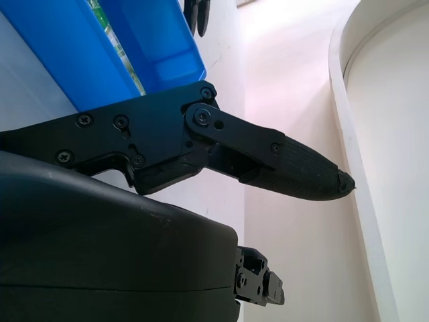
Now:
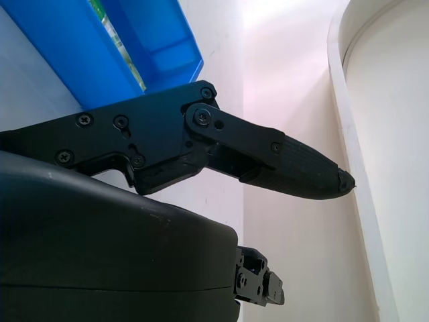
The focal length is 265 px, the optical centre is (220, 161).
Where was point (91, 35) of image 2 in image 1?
[95, 44]
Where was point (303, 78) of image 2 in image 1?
[305, 88]
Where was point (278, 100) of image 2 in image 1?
[279, 111]
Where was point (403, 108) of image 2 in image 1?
[404, 120]
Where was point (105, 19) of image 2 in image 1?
[108, 28]
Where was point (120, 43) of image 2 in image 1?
[122, 53]
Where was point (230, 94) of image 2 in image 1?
[232, 103]
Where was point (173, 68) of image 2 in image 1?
[175, 77]
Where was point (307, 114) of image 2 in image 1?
[308, 124]
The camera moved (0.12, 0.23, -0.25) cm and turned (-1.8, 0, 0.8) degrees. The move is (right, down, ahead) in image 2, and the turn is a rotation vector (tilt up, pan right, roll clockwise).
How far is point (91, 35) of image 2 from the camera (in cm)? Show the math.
In image 1: (95, 44)
Lens distortion: small
With the camera's turn undone = (95, 44) rotated by (1.8, 0, -0.8) degrees = (91, 36)
Disparity in y = 36 − 35 = 1 px, too small to triangulate
Depth ≈ 18.8 cm
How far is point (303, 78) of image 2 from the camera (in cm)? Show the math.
In image 1: (305, 88)
Lens distortion: small
With the camera's turn undone = (305, 88) rotated by (1.8, 0, -0.8) degrees = (305, 78)
Disparity in x = 305 − 303 = 2 px, too small to triangulate
Depth ≈ 78.4 cm
